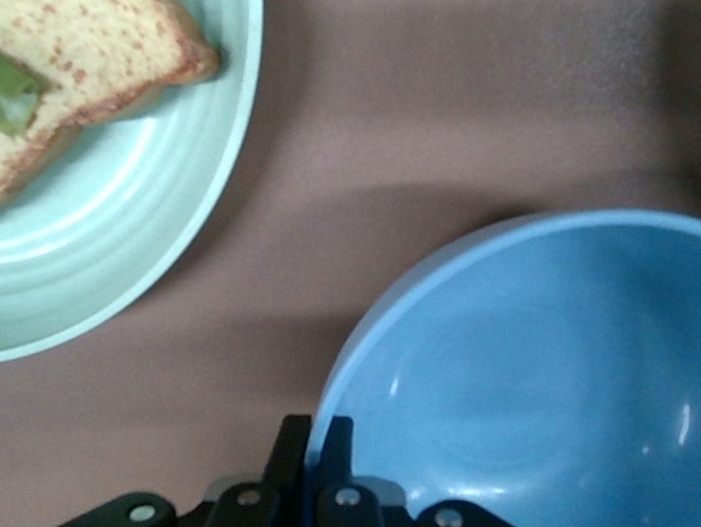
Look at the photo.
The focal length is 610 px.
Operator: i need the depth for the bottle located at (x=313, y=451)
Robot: not in view
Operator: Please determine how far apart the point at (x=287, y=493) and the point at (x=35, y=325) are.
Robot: 3.7 inches
